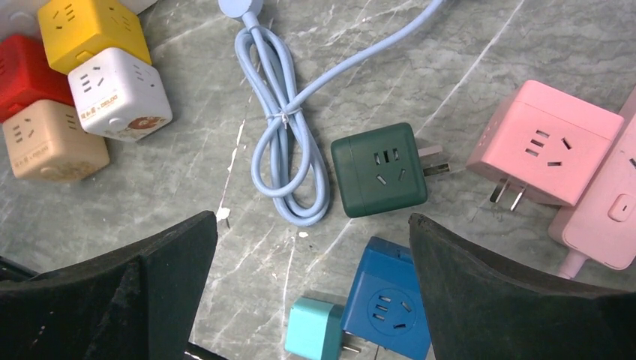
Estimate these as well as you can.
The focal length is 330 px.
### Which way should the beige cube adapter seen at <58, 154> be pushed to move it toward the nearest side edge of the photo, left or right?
left

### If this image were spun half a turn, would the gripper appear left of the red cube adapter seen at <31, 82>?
yes

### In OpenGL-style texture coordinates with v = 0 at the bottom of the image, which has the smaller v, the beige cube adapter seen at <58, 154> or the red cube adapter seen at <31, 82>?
the beige cube adapter

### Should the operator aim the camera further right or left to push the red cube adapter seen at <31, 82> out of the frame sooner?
right

